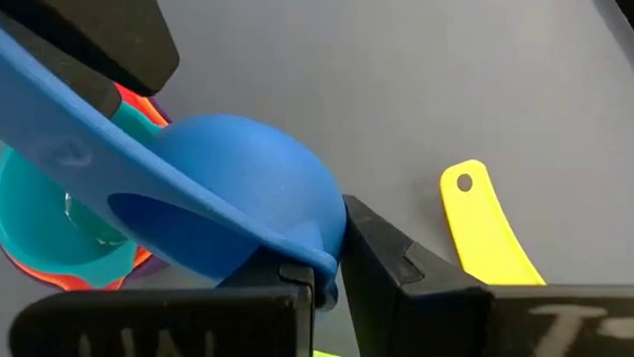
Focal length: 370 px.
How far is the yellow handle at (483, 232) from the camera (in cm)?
21.3
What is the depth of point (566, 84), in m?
0.237
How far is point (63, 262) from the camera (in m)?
0.141
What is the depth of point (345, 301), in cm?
19.1
